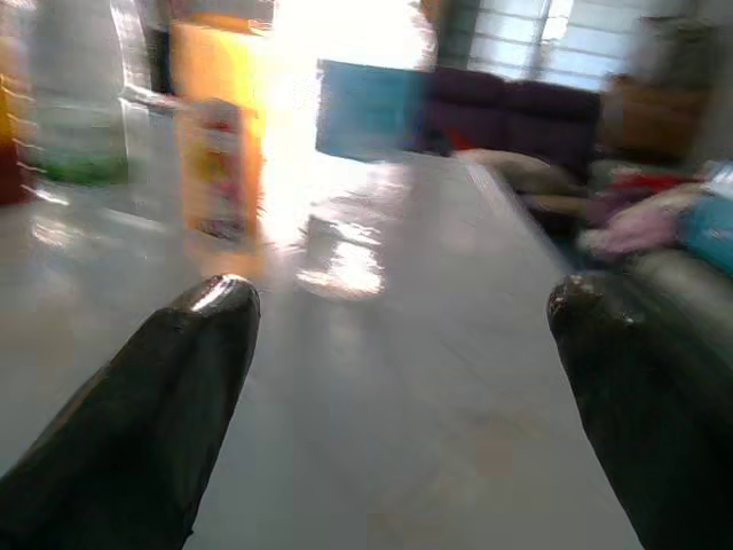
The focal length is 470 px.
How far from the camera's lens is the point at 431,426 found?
0.24 metres

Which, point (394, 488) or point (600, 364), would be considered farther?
point (394, 488)

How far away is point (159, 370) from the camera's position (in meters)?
0.06

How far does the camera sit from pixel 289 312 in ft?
1.04

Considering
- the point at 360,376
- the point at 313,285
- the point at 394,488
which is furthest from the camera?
the point at 313,285

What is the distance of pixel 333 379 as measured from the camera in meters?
0.26

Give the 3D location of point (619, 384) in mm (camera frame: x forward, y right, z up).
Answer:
(75, 41, -19)

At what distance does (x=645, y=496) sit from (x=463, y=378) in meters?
0.22

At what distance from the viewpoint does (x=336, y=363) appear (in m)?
0.28

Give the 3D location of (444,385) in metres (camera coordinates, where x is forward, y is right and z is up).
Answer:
(0.274, 0.047, -0.068)

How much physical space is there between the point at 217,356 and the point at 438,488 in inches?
6.16

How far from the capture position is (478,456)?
0.727 feet

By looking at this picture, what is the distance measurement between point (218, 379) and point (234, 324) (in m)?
0.01

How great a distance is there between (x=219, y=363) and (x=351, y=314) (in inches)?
9.97

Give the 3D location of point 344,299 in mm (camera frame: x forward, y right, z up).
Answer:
(346, -16, -22)

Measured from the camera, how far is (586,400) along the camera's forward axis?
86 mm

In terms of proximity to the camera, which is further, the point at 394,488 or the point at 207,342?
the point at 394,488

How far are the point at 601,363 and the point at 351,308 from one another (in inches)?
10.37

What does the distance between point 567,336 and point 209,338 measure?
0.07 meters

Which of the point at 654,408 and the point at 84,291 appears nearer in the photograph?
the point at 654,408

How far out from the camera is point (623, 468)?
0.07 m

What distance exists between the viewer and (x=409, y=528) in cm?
18.0

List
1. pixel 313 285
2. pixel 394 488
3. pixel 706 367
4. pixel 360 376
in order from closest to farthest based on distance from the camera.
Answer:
pixel 706 367 → pixel 394 488 → pixel 360 376 → pixel 313 285
